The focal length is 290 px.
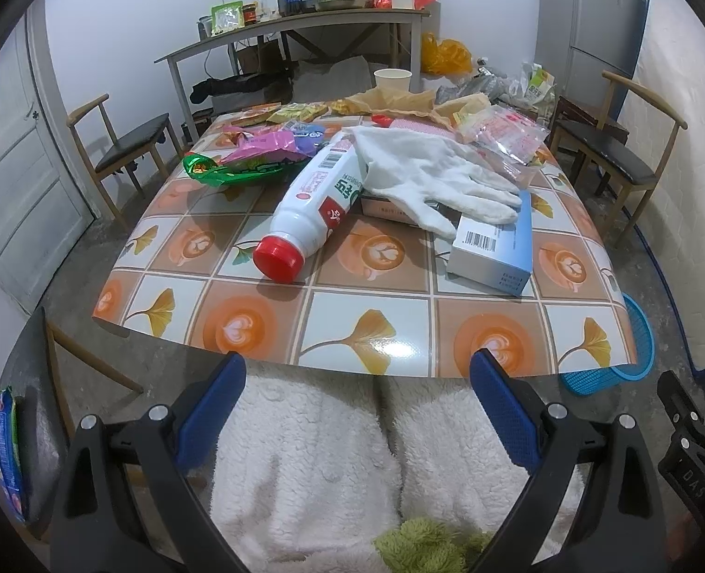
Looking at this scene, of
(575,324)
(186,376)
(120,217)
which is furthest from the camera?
(120,217)

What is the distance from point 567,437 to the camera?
0.05 metres

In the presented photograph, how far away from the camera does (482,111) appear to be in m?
0.27

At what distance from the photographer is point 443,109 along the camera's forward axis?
0.32 meters

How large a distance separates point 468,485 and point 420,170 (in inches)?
10.82

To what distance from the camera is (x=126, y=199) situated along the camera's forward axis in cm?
126.6

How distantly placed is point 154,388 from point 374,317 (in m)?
0.82

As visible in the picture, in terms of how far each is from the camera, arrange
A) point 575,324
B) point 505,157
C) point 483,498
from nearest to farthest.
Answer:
point 483,498
point 575,324
point 505,157

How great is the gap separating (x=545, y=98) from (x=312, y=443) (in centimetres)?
199.4

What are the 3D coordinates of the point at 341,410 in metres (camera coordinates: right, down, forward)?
(-0.009, 0.095, 0.204)

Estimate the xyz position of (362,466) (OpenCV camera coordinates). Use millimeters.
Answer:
(7, 134, 181)

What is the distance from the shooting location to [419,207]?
0.762 ft

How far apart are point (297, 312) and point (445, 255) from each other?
0.463 feet

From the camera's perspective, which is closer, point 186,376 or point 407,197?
point 407,197

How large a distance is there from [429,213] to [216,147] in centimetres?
45.0

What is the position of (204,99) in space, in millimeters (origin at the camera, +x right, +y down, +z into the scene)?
(-786, -968, 1112)

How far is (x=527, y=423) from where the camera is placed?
0.06 m

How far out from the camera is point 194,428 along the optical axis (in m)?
0.07

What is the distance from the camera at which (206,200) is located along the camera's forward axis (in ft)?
1.11

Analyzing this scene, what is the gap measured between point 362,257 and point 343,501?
0.20m

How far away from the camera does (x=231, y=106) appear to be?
3.651 feet

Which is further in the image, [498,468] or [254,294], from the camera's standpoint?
[254,294]
